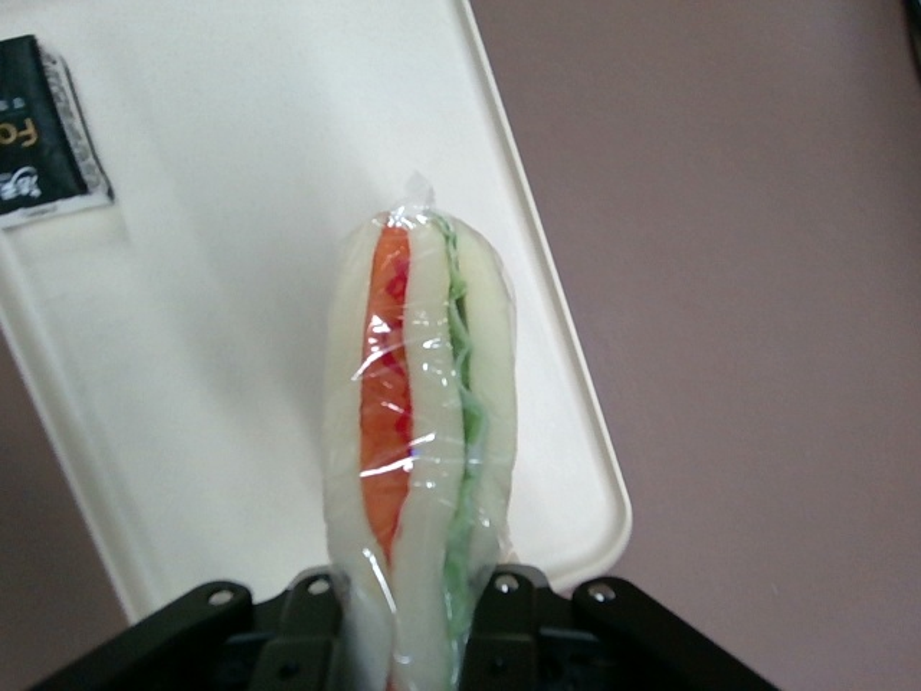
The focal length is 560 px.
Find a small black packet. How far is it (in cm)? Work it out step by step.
Position in the image: (42, 130)
Endpoints: (57, 55), (57, 215)
Size in the image = 215 − 55 = 160 px
Actual size ≈ 7.6 cm
Distance from the camera = focal length × actual size / size in the image = 560 × 7.6 / 160 = 26.6 cm
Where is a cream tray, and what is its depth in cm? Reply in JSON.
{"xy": [243, 288], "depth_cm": 28.6}
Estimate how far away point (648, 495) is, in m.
0.316
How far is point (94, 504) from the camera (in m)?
0.286
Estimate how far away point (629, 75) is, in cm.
29.7
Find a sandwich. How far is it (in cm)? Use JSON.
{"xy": [416, 446], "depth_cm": 13.4}
